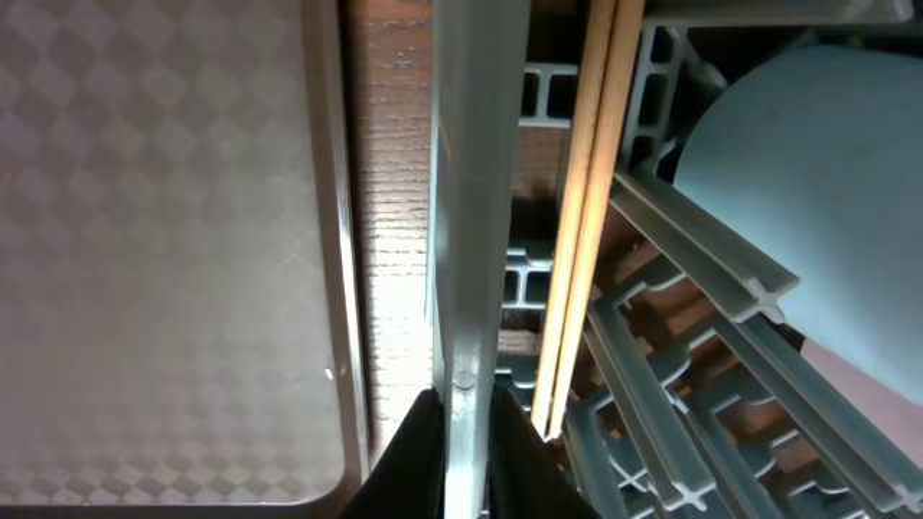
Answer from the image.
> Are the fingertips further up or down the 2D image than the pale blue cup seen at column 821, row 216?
In the 2D image, the fingertips appear further down.
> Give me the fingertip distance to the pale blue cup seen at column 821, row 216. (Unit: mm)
Estimated at 86 millimeters.
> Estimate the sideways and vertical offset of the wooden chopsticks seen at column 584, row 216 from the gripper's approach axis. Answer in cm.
Go 4.1 centimeters to the right and 2.0 centimeters up.
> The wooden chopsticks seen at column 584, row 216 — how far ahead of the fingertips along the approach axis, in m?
0.071 meters.
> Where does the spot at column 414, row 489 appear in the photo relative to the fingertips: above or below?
The spot at column 414, row 489 appears below the fingertips in the photo.
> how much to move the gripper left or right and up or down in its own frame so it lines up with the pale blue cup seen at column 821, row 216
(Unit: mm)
The in-plane displacement from the gripper axis to the pale blue cup seen at column 821, row 216 amounts to 74 millimeters to the right and 39 millimeters up.
